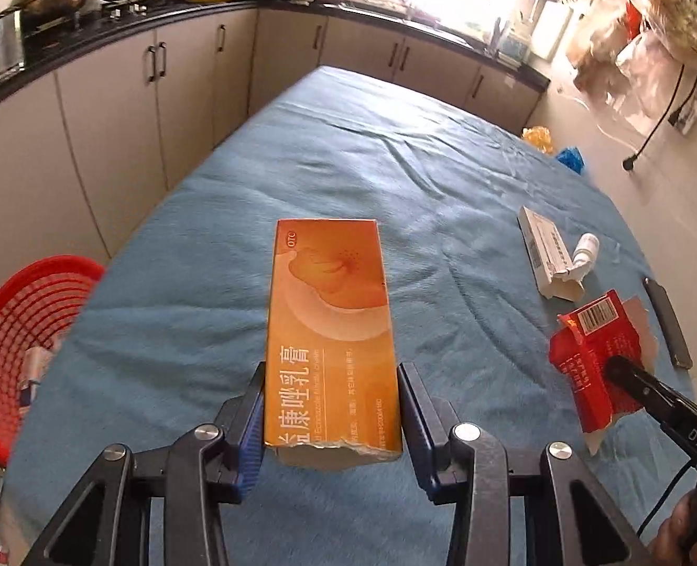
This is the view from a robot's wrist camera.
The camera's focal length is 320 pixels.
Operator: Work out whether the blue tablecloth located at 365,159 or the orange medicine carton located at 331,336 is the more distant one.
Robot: the blue tablecloth
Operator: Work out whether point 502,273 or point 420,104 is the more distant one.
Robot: point 420,104
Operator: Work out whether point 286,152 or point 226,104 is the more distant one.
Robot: point 226,104
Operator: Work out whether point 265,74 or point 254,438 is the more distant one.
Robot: point 265,74
